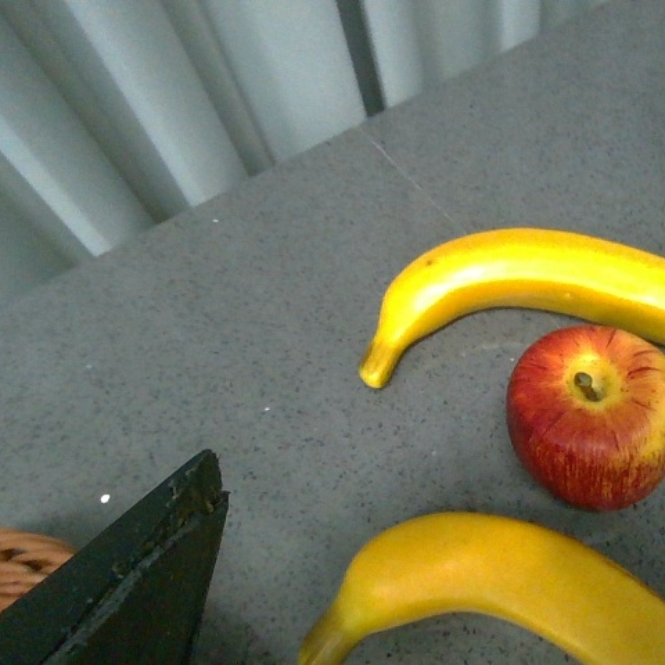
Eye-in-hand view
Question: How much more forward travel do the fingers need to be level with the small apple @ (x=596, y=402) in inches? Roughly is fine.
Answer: 4

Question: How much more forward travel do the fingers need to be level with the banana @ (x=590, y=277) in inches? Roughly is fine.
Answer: 7

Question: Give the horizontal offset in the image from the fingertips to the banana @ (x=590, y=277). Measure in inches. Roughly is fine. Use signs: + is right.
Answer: 3

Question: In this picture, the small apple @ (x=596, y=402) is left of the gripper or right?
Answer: right

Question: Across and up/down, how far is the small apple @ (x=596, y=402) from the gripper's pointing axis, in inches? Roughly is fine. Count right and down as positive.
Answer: [3, 2]

